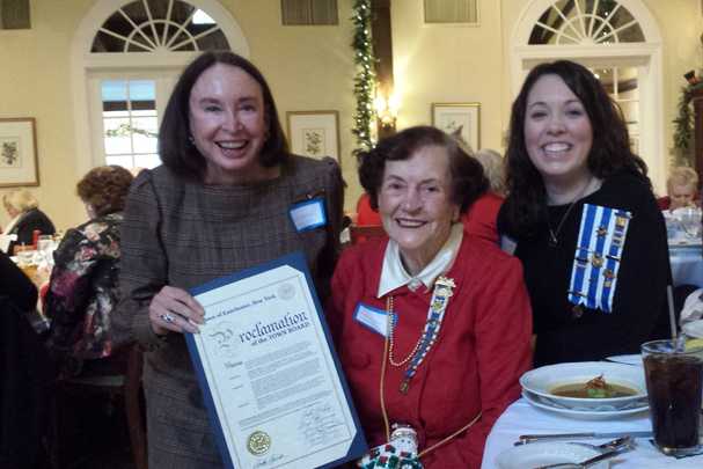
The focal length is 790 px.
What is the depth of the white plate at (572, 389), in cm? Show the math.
Edge pixels: (521, 386), (645, 386)
Physical size across the line of sight ≈ 23.7 cm
Apparent size = 645 − 521 = 124 px
Depth = focal length × physical size / apparent size = 790 × 23.7 / 124 = 151.0 cm
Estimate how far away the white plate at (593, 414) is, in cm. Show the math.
Edge pixels: (522, 398), (648, 410)
Physical size across the line of sight ≈ 21.1 cm
Apparent size = √((648 − 522)² + (410 − 398)²) = 127 px
Depth = focal length × physical size / apparent size = 790 × 21.1 / 127 = 131.3 cm
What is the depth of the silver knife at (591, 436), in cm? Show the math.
Edge pixels: (517, 439), (651, 432)
Physical size across the line of sight ≈ 21.2 cm
Apparent size = √((651 − 517)² + (439 − 432)²) = 134 px
Depth = focal length × physical size / apparent size = 790 × 21.2 / 134 = 125.0 cm
